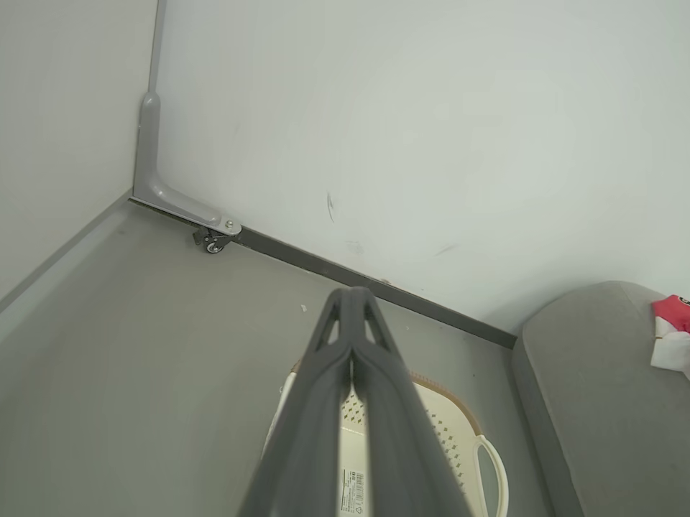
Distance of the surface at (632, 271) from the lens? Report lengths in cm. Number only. 70.4
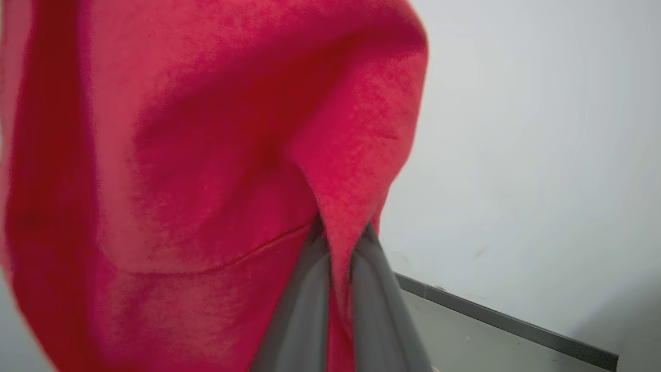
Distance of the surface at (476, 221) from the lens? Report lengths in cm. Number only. 54.2
